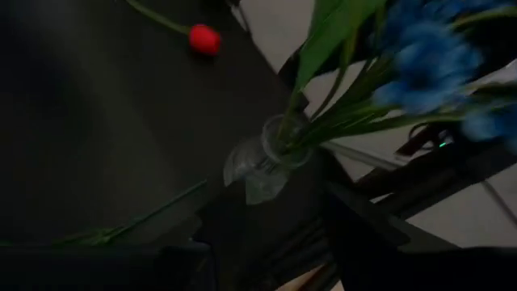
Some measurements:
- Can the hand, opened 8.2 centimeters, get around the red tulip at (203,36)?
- Yes
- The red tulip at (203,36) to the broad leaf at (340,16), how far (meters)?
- About 0.279 meters
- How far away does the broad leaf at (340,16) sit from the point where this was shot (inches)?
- About 5.9 inches
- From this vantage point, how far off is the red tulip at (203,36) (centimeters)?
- About 38.0 centimeters
